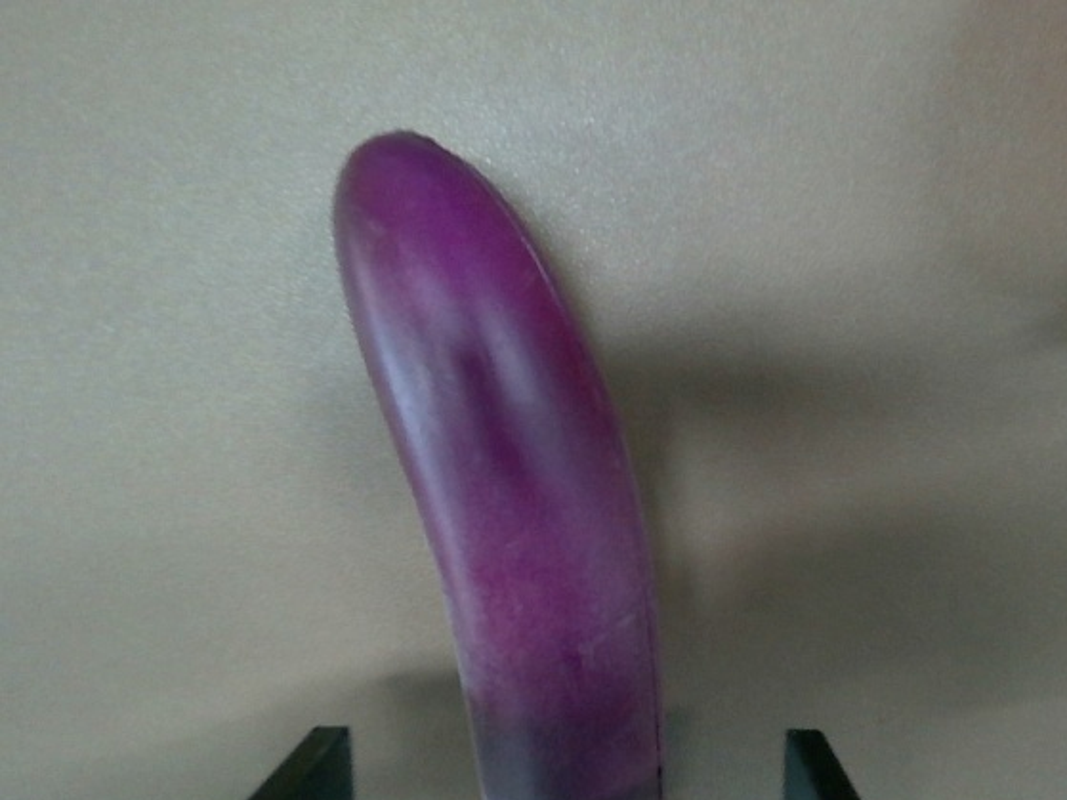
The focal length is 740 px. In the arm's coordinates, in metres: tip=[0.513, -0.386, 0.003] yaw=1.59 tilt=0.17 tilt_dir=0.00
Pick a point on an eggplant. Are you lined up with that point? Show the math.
Eggplant: at (527, 556)
Where the gripper would land: (570, 746)
Offset right in the image: about -0.004 m
Offset up in the image: about 0.054 m
Image right, in the arm's axes = (cos(yaw), sin(yaw)) = (cos(1.59), sin(1.59)) = (-0.019, 1.000)
Image up, in the arm's axes = (-sin(yaw), cos(yaw)) = (-1.000, -0.019)
Move = offset right * image right + offset up * image up = -0.004 * (-0.019, 1.000) + 0.054 * (-1.000, -0.019) = (-0.054, -0.005) m
Target = tip + move = (0.513, -0.386) + (-0.054, -0.005) = (0.459, -0.391) m
Length of the move = sqrt((-0.054)^2 + (-0.005)^2) = 0.054 m
Lined up (within 0.02 m)? 0.054 >= 0.02, so no
